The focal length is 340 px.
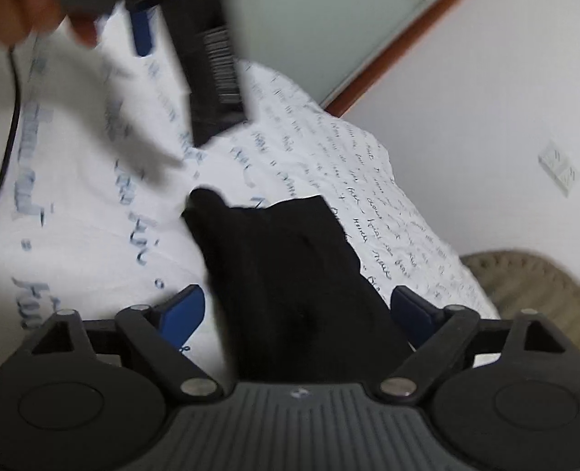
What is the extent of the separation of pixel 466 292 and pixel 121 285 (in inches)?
26.99

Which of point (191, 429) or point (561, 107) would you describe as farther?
point (561, 107)

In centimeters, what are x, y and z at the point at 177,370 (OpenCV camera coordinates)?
(-2.4, 2.9, 6.5)

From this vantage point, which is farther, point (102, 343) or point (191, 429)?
point (102, 343)

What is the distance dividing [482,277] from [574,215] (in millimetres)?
427

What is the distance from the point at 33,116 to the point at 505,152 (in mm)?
1299

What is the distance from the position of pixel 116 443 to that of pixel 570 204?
1.342m

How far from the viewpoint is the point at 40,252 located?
0.395 ft

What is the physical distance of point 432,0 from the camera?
1060 mm

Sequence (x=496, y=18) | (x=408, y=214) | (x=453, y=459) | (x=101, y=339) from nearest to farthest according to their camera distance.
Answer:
(x=453, y=459) → (x=101, y=339) → (x=408, y=214) → (x=496, y=18)

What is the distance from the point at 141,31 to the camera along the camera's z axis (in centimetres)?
16.6

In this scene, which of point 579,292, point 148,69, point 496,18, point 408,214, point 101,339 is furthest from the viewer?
point 496,18

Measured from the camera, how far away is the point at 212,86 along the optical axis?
0.129 metres

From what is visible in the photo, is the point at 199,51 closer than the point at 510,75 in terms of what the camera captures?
Yes

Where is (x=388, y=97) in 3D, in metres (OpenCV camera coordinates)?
(0.399, -0.556, 1.253)

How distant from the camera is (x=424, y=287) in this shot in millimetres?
498

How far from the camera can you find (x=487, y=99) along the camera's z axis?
3.424 ft

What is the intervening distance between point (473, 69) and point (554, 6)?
532 mm

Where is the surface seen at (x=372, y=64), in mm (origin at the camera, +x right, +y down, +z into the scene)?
(341, -701, 1237)

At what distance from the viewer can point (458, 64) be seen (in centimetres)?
109.0

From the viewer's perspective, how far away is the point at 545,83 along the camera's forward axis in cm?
91.0

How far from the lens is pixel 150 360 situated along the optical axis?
67 millimetres

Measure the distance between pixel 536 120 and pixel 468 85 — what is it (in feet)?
0.989
